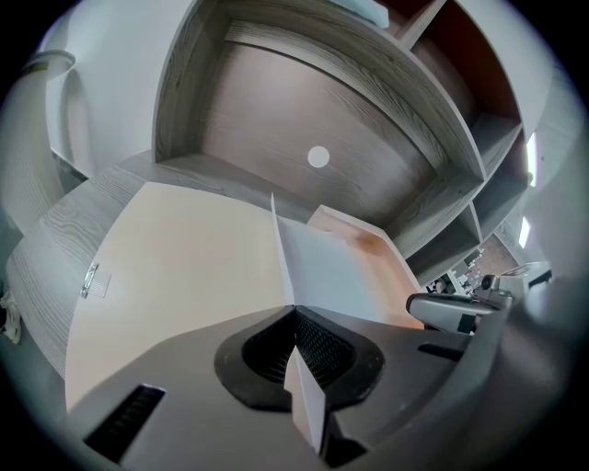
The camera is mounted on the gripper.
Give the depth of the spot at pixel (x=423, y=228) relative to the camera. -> Around 275 mm
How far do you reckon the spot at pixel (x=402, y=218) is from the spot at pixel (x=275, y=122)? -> Around 422 mm
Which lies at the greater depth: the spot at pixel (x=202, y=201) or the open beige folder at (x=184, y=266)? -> The spot at pixel (x=202, y=201)
